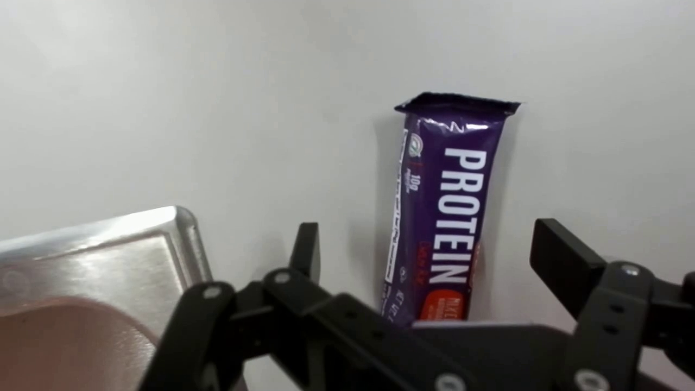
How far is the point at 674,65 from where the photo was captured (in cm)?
17.0

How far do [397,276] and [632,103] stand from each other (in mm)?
127

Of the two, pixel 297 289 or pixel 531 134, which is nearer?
pixel 297 289

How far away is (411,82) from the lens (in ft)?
0.551

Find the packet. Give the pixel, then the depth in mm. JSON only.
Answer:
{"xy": [450, 201], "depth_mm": 160}

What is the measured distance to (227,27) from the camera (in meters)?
0.161

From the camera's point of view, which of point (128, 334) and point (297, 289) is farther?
point (128, 334)

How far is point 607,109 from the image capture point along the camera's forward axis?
173 millimetres

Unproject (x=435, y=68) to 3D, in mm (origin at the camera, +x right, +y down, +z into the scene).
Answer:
(36, -54, 167)

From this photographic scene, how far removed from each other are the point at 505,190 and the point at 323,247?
87 mm

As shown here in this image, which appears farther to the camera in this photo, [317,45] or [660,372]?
[660,372]

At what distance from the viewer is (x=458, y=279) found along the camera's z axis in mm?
167

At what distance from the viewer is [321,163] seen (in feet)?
0.575

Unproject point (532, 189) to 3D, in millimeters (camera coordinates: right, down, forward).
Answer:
(83, -3, 181)

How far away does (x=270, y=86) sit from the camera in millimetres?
167

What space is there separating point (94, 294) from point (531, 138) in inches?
8.28

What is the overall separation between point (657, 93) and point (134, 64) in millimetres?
221

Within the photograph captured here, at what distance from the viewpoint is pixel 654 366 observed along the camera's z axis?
20.4cm
